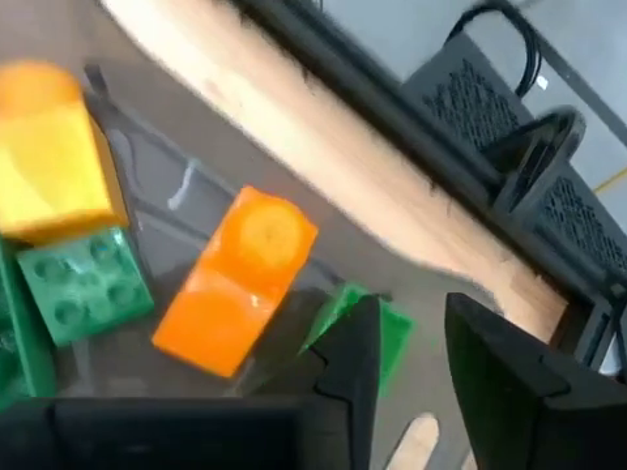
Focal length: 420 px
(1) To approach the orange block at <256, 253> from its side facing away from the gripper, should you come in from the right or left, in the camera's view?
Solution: Left.
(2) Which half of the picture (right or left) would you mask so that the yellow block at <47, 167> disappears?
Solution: Left.
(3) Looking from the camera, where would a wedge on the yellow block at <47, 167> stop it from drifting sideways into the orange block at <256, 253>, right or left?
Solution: Right.
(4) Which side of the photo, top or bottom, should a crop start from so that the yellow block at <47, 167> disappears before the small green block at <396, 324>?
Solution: Top.
